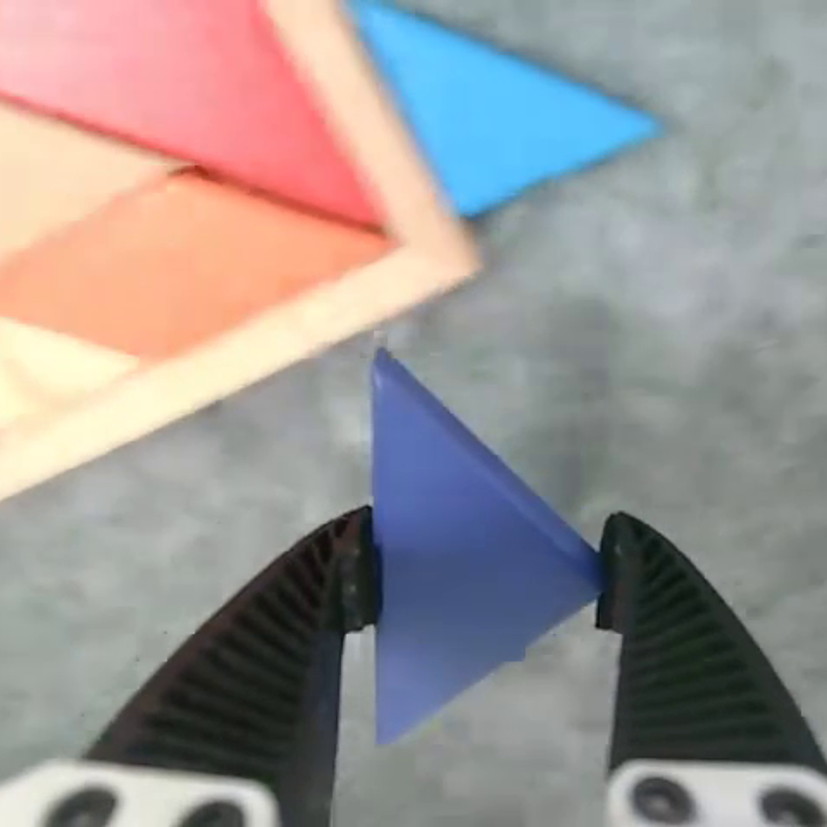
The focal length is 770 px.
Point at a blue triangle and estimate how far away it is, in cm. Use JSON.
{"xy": [436, 500], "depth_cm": 11.3}
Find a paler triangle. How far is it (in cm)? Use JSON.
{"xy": [497, 105], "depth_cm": 11.9}
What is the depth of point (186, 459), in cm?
15.9
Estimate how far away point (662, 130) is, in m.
0.127
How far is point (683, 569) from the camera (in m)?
0.111
